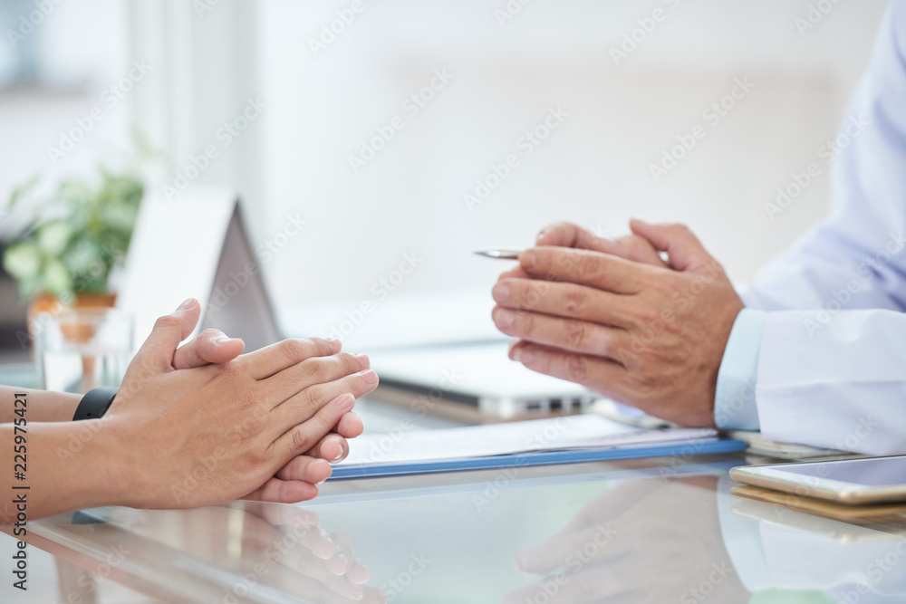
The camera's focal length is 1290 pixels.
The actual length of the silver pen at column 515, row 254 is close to 14.2 cm.
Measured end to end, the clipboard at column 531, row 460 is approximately 27.1 cm.
